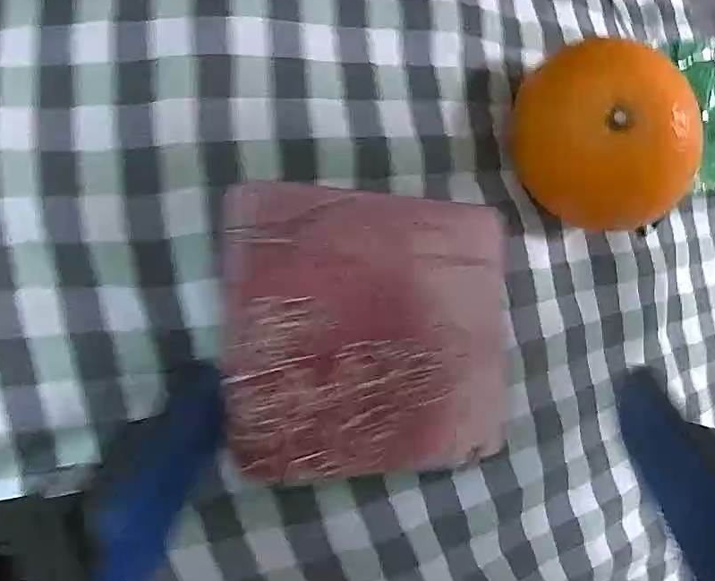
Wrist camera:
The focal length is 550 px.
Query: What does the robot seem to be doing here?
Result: It seems to be getting ready to pick up the flat square item between its fingers.
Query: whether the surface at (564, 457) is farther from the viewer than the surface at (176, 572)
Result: Yes
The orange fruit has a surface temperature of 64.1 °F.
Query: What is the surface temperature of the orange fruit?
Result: The surface temperature of the orange fruit is 64.1 °F.
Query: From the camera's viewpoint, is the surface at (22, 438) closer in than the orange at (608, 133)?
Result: Yes
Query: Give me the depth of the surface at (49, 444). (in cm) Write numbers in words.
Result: Twelve centimetres
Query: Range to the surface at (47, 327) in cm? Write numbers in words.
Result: Thirteen centimetres
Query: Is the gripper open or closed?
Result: The gripper is open.
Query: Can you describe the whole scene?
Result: A scuffed, pinkish-red square item lies on a checked cloth, with a round orange fruit to its upper right. Part of something shiny and green shows at the right edge, and two blurry blue gripper fingers reach in from the lower left and lower right.
